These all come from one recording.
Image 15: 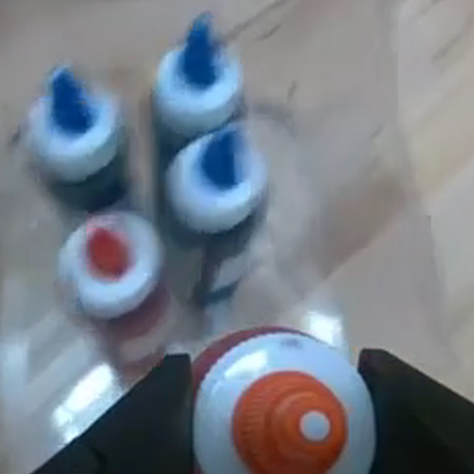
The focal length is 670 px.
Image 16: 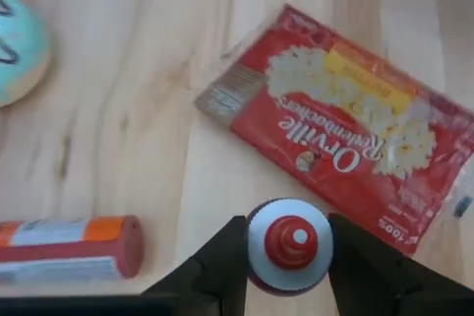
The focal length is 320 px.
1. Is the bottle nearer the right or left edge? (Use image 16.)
Left.
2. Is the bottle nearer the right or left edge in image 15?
Left.
